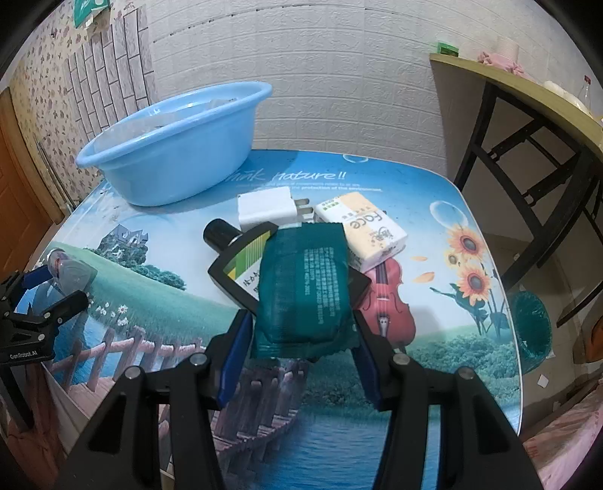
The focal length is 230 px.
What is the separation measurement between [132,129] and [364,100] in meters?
0.624

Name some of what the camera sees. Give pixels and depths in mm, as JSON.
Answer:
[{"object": "dark green packet", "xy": [305, 287], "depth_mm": 113}, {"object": "white brick-pattern wall", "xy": [339, 75], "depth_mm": 513}]

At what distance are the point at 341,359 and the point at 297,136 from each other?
726mm

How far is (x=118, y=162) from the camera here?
142mm

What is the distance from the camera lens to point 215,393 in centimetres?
6.2

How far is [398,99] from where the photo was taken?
0.531 metres

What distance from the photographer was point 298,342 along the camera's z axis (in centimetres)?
10.2

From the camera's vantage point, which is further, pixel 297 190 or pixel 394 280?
pixel 297 190

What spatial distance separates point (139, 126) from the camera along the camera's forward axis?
191 millimetres

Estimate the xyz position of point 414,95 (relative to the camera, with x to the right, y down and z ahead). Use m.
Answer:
(0.344, -0.474, 0.505)

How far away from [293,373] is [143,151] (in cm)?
19.6

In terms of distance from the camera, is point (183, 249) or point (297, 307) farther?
point (183, 249)

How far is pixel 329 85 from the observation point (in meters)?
0.541

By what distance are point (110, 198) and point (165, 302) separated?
0.244 meters

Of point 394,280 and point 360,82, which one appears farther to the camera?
point 360,82

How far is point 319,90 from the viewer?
0.560m

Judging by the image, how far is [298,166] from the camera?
0.868ft

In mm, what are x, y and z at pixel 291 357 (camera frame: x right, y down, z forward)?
(-4, 48, 101)
